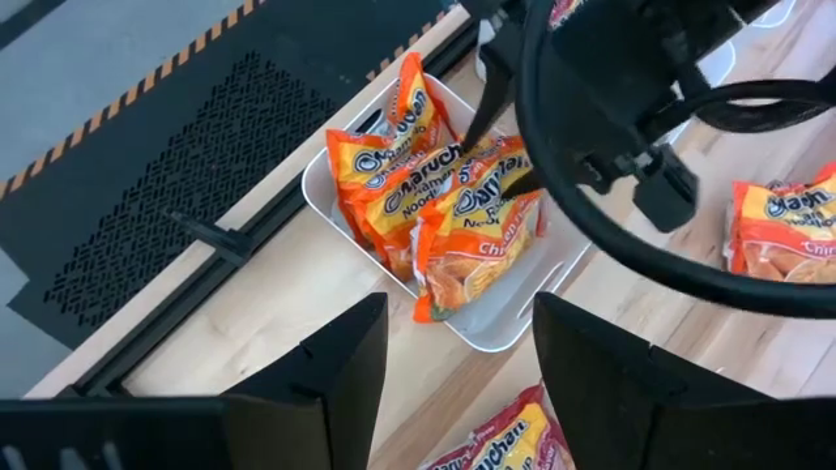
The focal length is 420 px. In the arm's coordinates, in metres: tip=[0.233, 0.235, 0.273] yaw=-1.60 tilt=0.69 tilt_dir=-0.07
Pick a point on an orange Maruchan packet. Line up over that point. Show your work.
Orange Maruchan packet: at (781, 227)
Going straight down, the gripper lands at: (424, 367)
Gap right in the picture ≈ 0.317 m
Gap up in the picture ≈ 0.115 m
Picture right, in the arm's axes = (cos(yaw), sin(yaw)) = (cos(-1.60), sin(-1.60)) = (-0.029, -1.000)
Picture up, in the arm's axes = (-sin(yaw), cos(yaw)) = (1.000, -0.029)
Move = gap right × picture right + gap up × picture up = 0.317 × (-0.029, -1.000) + 0.115 × (1.000, -0.029) = (0.106, -0.320) m
Target = tip + move = (0.233, 0.235) + (0.106, -0.320) = (0.339, -0.085) m
Length of the move = √(0.106² + (-0.320)²) = 0.337 m
Lined up already (within 0.02 m)? 0.337 ≥ 0.02, so no
